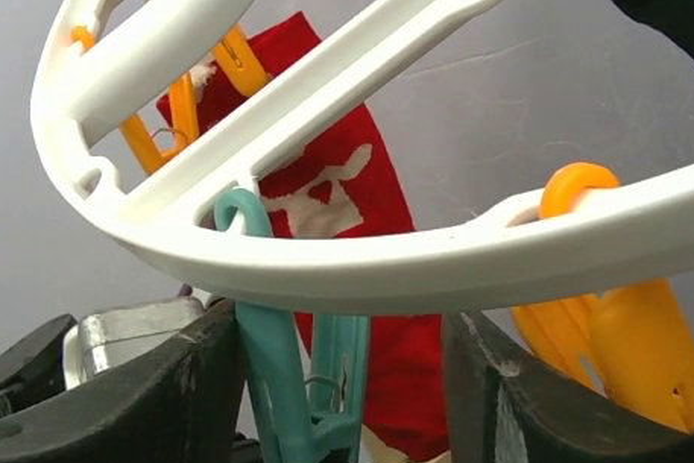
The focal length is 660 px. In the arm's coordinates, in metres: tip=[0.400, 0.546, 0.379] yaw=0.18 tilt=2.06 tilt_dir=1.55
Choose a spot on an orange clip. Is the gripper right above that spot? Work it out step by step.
Orange clip: pixel (634, 343)
Going straight down, the gripper lands at: (366, 373)
Gap right in the picture ≈ 0.055 m
Gap up in the picture ≈ -0.027 m (as if seen from straight overhead; perspective puts the point's pixel above the landing spot)
Picture right, in the arm's axes = (cos(yaw), sin(yaw)) = (cos(0.18), sin(0.18)) = (0.984, 0.179)
Picture up, in the arm's axes = (-sin(yaw), cos(yaw)) = (-0.179, 0.984)
Move = gap right · picture right + gap up · picture up = 0.055 · (0.984, 0.179) + (-0.027) · (-0.179, 0.984) = (0.059, -0.017) m
Goal = tip + move = (0.400, 0.546) + (0.059, -0.017) = (0.459, 0.529) m
Length of the move = √(0.059² + (-0.017)²) = 0.061 m
Lined up (within 0.02 m)? 0.061 ≥ 0.02, so no
